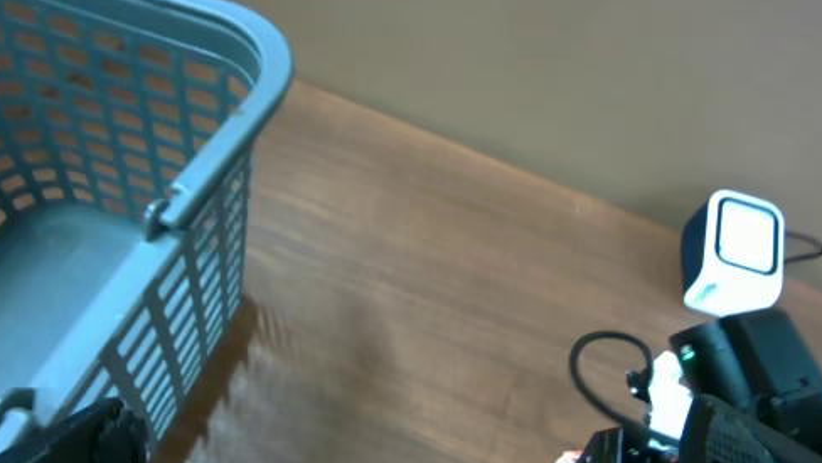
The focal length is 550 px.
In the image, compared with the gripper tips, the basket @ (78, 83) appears higher.
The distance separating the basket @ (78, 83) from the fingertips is 43.8 cm.
